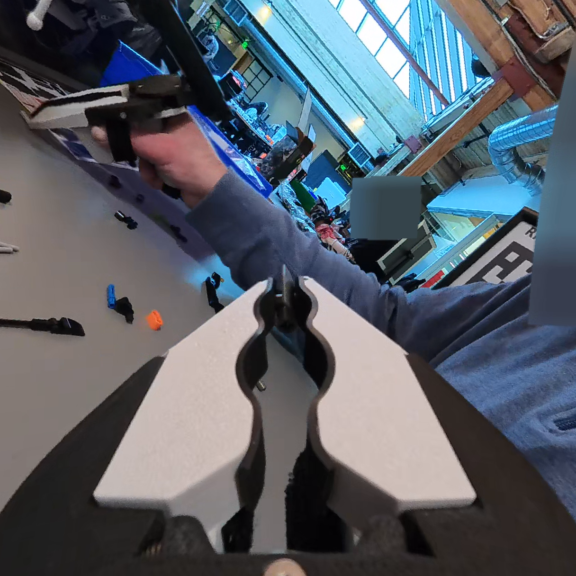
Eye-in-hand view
* **the surface at (446, 140) distance from viewpoint:** 404.8 cm
* **the small black lego pin at (283, 306) depth value:** 13.2 cm
* **the surface at (4, 381) distance from lens:** 18.0 cm
* **nearer of the surface at (94, 222) and the surface at (476, 490):** the surface at (476, 490)
* **more remote of the surface at (352, 252) and the surface at (154, 384):** the surface at (352, 252)
* **sensor-to-surface at (447, 369) distance:** 38.4 cm
